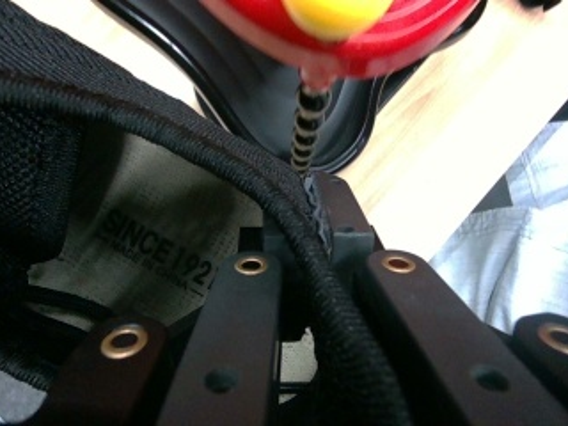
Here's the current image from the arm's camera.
pixel <171, 87> depth from viewpoint: 444 mm
pixel <236, 98> depth from viewpoint: 285 mm
pixel <473, 219> depth from viewpoint: 491 mm
pixel <418, 238> depth from viewpoint: 429 mm
pixel <437, 199> depth from viewpoint: 433 mm
